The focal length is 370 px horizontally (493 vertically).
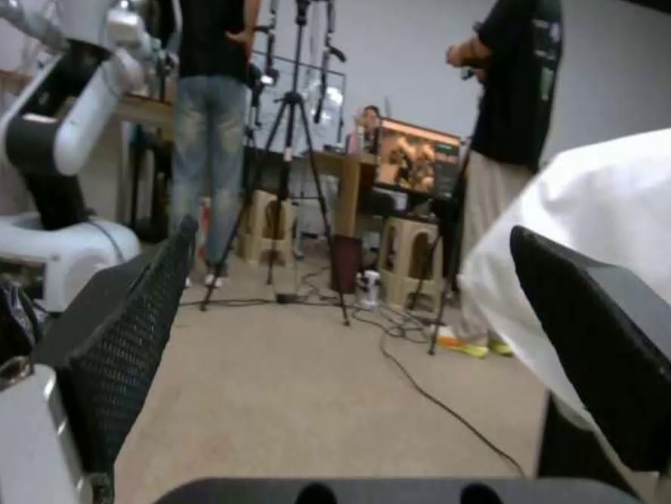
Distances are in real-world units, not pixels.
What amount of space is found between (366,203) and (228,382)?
7.740 ft

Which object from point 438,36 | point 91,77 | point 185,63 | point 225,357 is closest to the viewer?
point 225,357

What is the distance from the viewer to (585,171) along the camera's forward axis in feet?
1.18

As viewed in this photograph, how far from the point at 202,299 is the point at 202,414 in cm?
83.6

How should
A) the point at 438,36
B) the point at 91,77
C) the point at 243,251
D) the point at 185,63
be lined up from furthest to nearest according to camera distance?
the point at 438,36
the point at 243,251
the point at 185,63
the point at 91,77

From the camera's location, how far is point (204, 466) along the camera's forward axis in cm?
75.5

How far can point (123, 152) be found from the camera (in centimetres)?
253.4

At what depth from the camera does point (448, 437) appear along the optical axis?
1.02m

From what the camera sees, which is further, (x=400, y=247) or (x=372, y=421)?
(x=400, y=247)

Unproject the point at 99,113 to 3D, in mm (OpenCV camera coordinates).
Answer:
(-852, -374, 1305)

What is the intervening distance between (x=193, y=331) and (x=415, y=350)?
2.995 ft

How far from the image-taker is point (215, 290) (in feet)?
5.97

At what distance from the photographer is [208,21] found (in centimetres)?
161.0

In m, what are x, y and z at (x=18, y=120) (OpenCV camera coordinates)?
(-1.015, -0.315, 1.151)

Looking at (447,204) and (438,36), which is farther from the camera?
(438,36)

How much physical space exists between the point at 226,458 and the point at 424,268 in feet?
5.02

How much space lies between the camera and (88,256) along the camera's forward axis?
1.24m

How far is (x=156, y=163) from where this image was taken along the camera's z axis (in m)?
3.06

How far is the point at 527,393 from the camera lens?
1.40m

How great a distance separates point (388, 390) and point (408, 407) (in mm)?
97

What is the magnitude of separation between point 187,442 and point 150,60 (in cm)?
120.6

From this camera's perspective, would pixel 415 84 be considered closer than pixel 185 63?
No

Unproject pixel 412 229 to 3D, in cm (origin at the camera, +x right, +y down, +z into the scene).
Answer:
(43.5, -9.5, 208.7)
